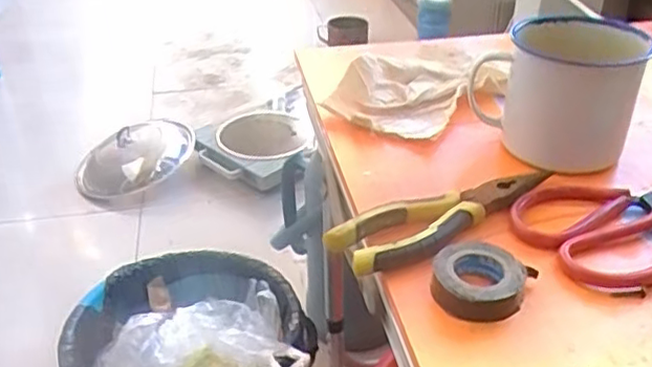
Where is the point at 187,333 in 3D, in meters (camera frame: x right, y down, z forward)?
(-0.165, 0.178, 0.781)

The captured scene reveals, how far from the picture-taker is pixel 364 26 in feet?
5.670

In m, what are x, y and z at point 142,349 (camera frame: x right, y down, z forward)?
(-0.212, 0.191, 0.759)

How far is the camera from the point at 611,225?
44.7 centimetres

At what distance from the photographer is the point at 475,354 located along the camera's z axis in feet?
1.208

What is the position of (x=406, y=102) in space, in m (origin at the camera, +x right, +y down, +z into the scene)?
(0.071, -0.072, 0.587)

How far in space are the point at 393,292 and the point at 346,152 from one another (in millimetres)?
172

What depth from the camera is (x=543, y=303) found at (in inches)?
15.66

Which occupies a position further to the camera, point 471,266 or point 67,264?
point 67,264

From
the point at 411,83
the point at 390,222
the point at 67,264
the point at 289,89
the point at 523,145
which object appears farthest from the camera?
the point at 289,89

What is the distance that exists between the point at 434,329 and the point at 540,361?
2.36 inches

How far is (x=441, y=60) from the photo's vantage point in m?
0.647

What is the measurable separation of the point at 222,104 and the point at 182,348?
1013mm

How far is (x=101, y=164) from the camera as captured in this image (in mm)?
1529

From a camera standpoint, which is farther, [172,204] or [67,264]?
[172,204]

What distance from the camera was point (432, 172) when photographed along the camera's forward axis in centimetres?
53.1

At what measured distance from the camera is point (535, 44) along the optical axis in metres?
0.478

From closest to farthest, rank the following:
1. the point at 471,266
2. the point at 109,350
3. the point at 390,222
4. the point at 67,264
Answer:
the point at 471,266 < the point at 390,222 < the point at 109,350 < the point at 67,264

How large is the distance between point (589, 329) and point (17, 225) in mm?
1279

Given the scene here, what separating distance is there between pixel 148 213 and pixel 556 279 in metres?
1.151

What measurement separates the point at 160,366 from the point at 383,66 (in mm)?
415

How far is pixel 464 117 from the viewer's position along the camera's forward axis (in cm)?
58.3

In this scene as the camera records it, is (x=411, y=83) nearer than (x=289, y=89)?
Yes
